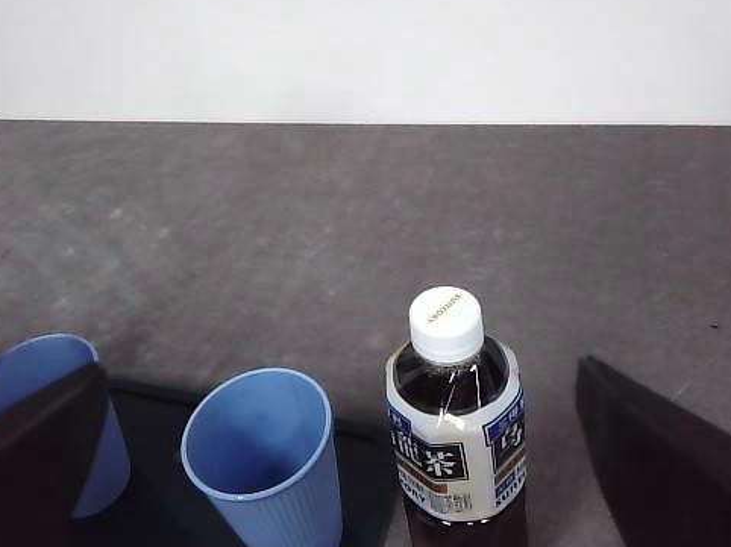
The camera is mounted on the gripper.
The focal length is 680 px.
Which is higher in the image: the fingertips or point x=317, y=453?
the fingertips
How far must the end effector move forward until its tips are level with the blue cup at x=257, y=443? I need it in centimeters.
23.8 cm
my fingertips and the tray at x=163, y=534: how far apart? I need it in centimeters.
38.2 cm
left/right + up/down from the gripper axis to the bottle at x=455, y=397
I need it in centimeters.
4.7 cm to the right; 10.3 cm down
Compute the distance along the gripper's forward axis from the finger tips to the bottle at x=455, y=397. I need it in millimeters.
136 mm
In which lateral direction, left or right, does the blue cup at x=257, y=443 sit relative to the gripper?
left
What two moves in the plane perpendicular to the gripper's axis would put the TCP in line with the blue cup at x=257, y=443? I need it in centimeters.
5.2 cm to the left; 21.0 cm down
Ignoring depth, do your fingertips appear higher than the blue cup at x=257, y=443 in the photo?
yes
